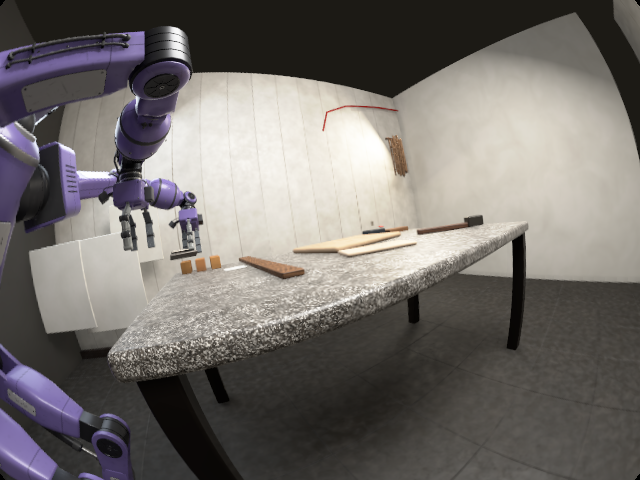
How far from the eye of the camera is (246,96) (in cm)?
213.8

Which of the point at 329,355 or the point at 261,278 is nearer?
the point at 261,278

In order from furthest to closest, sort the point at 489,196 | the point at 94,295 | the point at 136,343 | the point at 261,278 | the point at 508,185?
the point at 489,196 → the point at 508,185 → the point at 94,295 → the point at 261,278 → the point at 136,343

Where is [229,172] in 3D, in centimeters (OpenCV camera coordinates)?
(-85.3, -63.6, 207.9)

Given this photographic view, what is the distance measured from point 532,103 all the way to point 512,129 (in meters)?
0.400

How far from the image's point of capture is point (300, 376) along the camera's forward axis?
1259mm

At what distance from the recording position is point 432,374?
1.036 m

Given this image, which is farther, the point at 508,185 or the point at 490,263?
the point at 490,263

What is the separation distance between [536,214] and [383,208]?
1880mm

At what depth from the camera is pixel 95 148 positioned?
4.645ft

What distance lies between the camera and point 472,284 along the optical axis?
7.316 ft

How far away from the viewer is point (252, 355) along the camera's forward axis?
0.287 m

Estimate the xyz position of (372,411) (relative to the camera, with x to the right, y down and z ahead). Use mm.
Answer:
(239, 780, 874)

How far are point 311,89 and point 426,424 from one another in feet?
10.494

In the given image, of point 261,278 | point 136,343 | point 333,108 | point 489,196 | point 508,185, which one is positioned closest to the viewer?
point 136,343

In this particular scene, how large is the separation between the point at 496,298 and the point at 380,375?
4.601 ft

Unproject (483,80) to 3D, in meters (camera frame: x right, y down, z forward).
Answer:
(1.891, -1.844, 1.861)

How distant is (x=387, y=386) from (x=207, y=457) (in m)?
1.029

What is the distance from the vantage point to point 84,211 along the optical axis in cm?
139.4

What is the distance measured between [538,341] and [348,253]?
53.85 inches

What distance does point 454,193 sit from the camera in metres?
2.645

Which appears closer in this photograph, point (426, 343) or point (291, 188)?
point (426, 343)

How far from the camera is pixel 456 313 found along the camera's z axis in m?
1.678
